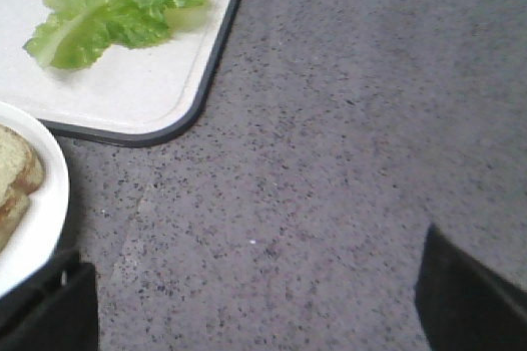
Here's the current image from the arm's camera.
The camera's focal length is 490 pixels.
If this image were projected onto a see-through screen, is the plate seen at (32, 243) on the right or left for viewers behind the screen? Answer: right
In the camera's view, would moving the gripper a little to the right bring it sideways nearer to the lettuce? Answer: no
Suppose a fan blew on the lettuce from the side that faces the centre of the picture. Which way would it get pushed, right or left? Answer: left
